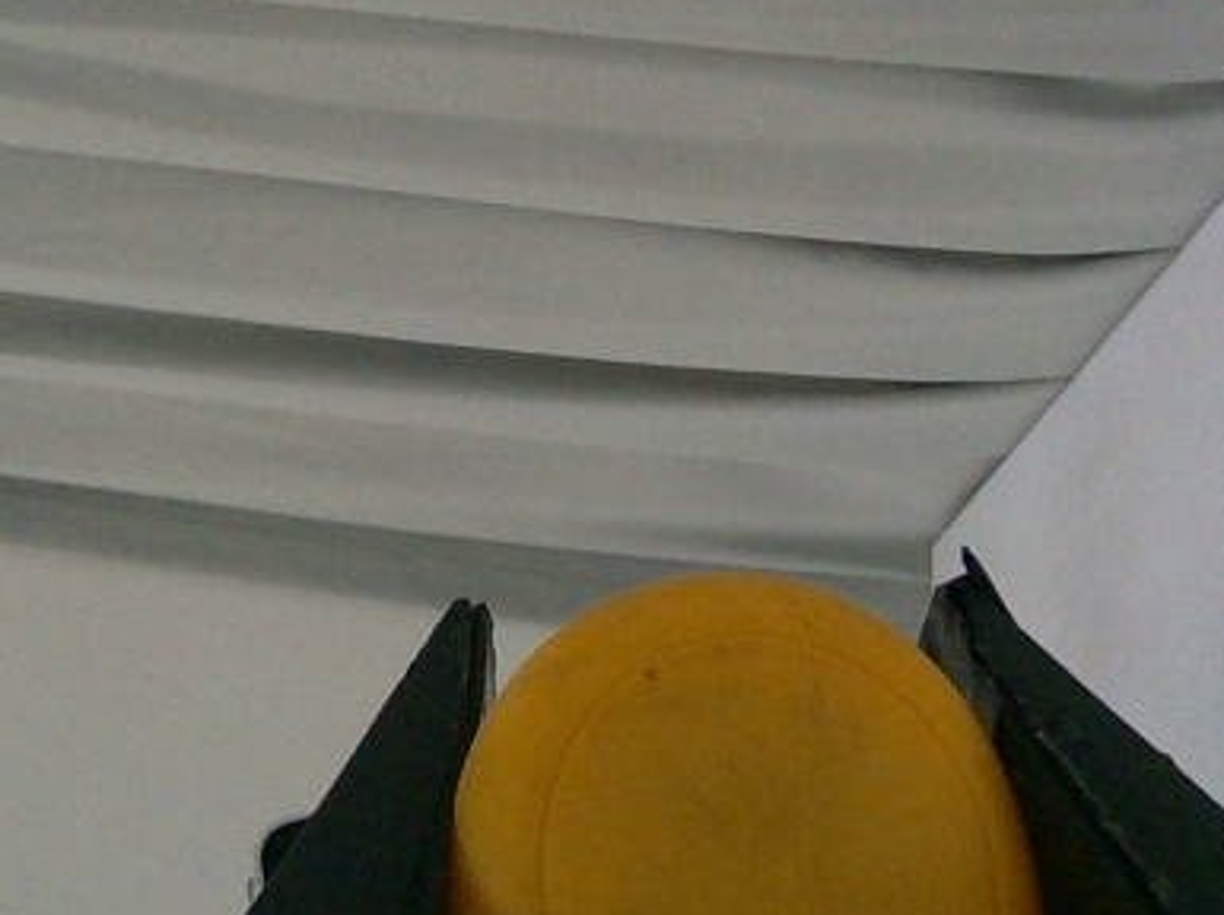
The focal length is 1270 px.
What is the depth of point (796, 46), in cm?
43.0
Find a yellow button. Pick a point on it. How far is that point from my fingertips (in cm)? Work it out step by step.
Where the fingertips would meet: at (661, 616), depth ≈ 10.0 cm
Yellow button: at (745, 865), depth ≈ 7.3 cm
Forward = object depth − fingertip depth = 7.3 − 10.0 = -2.7 cm
Right of the fingertips ≈ 0.3 cm
Down from the fingertips ≈ 0.9 cm
Total distance = √(forward² + right² + down²) = √((-2.7)² + 0.3² + 0.9²) = 2.9 cm
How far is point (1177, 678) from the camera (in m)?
0.526
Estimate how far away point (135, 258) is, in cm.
55.9
